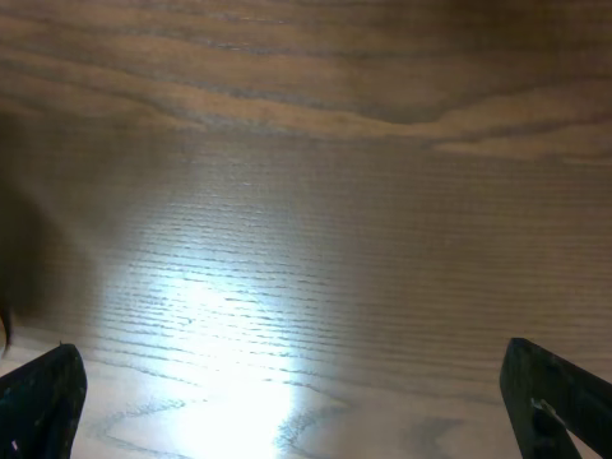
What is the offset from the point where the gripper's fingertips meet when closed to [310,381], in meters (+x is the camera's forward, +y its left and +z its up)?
(0.191, -0.008, -0.071)

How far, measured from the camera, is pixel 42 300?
10.84 inches

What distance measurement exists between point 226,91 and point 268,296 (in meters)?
0.13

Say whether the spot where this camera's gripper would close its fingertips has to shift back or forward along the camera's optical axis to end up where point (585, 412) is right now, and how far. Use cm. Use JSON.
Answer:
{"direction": "back", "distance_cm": 2.5}

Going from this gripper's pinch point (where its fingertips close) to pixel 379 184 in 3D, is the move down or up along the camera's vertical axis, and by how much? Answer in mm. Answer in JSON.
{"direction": "up", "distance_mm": 62}

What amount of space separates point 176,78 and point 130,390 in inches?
8.53

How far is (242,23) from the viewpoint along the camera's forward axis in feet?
0.78

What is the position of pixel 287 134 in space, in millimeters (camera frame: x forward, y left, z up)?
(251, 11, 58)

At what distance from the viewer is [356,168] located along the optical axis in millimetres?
255

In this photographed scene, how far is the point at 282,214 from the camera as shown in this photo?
26.1 centimetres

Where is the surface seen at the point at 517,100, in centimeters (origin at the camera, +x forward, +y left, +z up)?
(24.6, -12.3, 7.6)

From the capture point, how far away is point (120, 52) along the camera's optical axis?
241 millimetres

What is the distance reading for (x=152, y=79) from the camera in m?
0.24

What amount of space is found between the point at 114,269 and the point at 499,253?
250mm

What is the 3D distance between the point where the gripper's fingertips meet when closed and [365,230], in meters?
0.18

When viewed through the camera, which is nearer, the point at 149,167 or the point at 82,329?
the point at 149,167

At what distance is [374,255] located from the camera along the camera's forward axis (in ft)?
0.87

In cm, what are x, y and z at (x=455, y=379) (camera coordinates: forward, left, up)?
(28.4, -10.1, -10.1)

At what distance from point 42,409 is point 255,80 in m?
0.21

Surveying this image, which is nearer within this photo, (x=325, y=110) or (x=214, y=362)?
(x=325, y=110)

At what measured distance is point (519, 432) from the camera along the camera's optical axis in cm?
8.8

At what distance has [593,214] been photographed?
26.0 centimetres

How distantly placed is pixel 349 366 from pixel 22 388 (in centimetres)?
23.4

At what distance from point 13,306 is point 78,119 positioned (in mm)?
140
